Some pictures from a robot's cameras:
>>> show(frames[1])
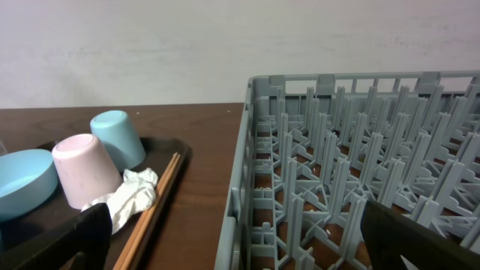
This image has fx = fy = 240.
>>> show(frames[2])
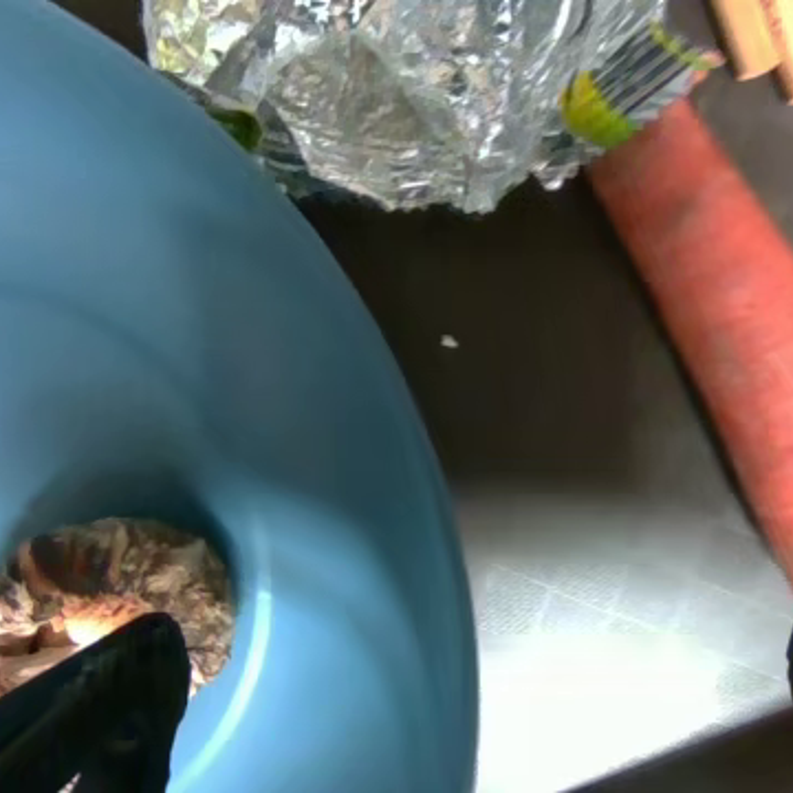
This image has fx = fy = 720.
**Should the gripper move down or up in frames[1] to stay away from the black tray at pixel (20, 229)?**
up

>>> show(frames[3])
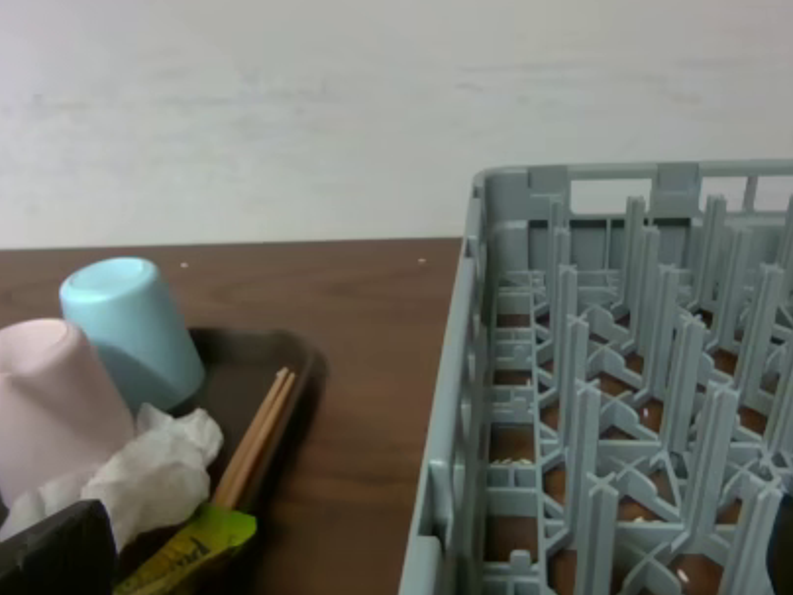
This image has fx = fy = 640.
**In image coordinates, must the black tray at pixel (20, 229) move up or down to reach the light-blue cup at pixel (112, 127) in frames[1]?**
up

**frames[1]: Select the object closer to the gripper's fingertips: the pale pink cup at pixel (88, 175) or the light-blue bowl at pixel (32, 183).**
pale pink cup

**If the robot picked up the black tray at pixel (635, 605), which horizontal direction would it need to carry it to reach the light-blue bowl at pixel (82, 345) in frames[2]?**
left

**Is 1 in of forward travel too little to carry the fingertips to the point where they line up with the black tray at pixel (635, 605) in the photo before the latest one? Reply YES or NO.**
YES

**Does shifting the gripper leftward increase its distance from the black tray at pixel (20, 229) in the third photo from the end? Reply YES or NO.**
NO

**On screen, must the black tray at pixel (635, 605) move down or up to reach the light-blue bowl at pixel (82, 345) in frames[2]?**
up

